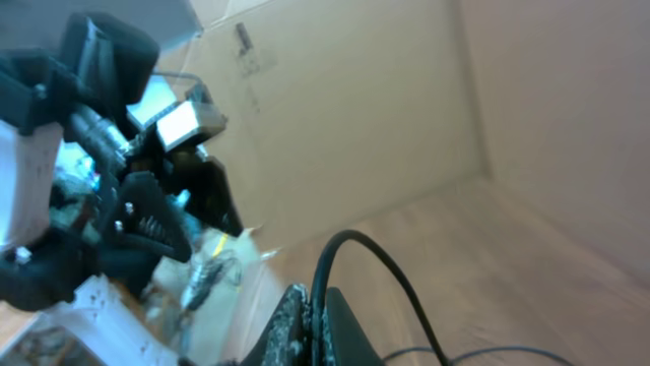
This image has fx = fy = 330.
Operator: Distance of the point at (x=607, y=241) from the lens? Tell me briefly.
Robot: 54.6 centimeters.
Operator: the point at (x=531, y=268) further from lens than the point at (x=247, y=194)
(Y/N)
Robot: N.
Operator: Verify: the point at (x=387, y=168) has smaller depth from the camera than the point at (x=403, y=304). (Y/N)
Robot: N.
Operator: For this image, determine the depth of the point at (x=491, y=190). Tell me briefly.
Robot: 92.9 centimeters, roughly.
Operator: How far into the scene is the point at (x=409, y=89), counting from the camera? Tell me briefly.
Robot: Its depth is about 91.3 centimeters.
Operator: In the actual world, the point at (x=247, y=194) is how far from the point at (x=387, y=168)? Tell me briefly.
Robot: Best guess: 43.2 centimeters.
